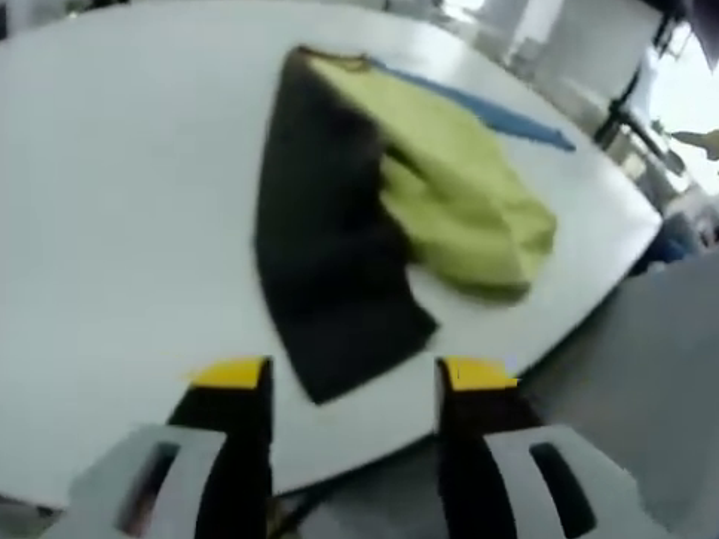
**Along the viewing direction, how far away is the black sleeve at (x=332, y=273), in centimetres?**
It's about 18.6 cm away.

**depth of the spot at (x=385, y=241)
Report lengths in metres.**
Close to 0.202 m.

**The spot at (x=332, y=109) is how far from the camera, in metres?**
Roughly 0.275 m from the viewpoint.

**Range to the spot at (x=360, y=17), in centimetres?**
73.3 cm.

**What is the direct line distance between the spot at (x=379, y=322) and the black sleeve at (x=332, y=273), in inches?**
Looks like 1.6 in.

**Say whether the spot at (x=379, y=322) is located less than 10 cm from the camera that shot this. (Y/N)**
N

